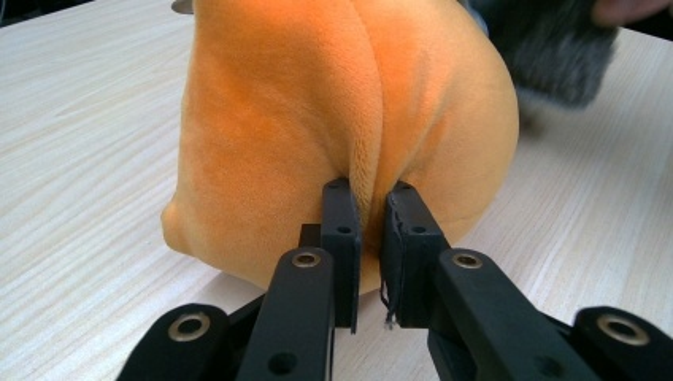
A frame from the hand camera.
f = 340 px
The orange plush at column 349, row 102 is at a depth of 8.9 centimetres.
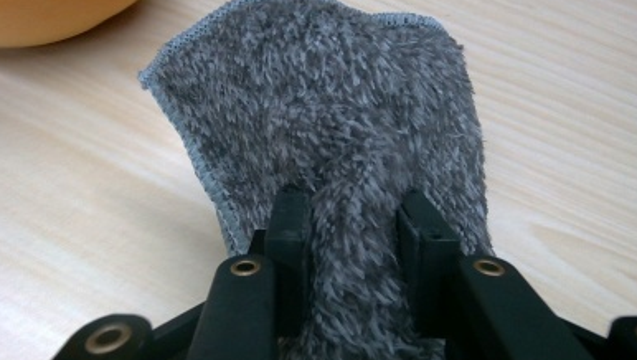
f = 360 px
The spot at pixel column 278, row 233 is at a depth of 7.6 centimetres.
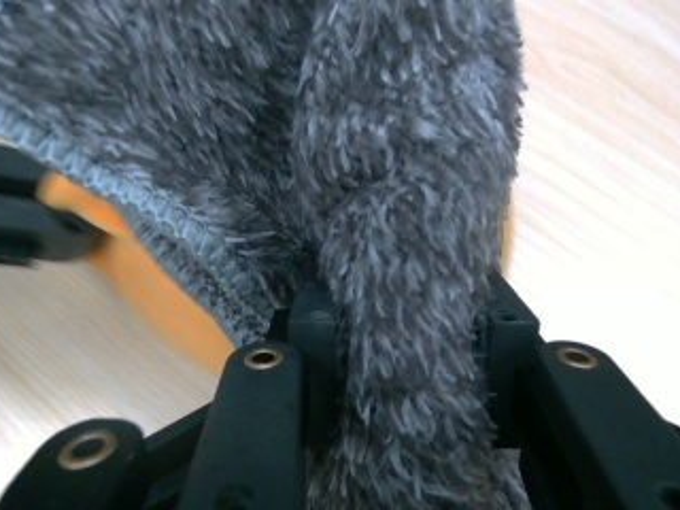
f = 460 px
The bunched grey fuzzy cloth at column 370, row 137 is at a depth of 8.0 centimetres.
